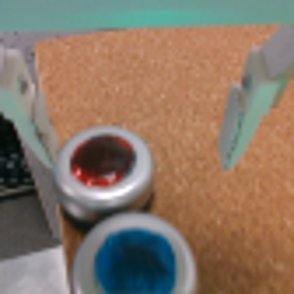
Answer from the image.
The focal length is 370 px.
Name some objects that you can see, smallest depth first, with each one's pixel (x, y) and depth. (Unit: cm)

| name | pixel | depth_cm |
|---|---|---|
| white container with blue | [127, 253] | 19.5 |
| silver container with red | [103, 169] | 23.6 |
| black keyboard | [15, 176] | 184.0 |

